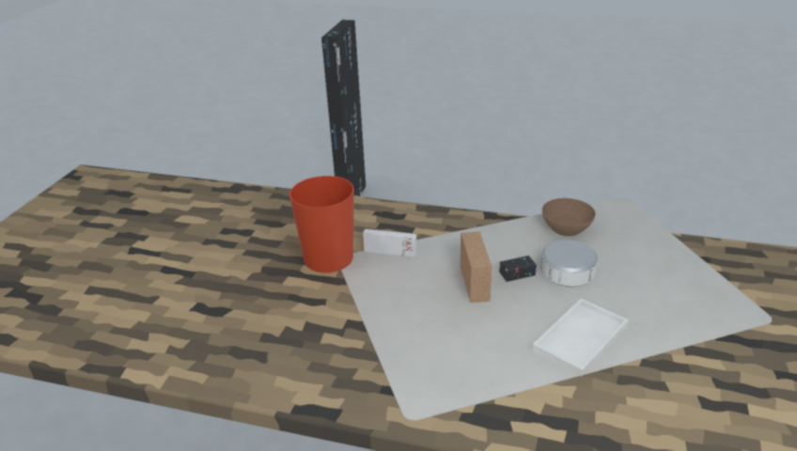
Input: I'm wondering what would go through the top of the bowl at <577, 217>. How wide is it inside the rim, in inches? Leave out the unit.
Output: 3.5
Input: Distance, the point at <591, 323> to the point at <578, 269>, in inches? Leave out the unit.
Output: 3.7
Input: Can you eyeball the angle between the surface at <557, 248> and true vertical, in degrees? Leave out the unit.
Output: 90
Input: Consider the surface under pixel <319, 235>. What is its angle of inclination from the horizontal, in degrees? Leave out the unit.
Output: 86
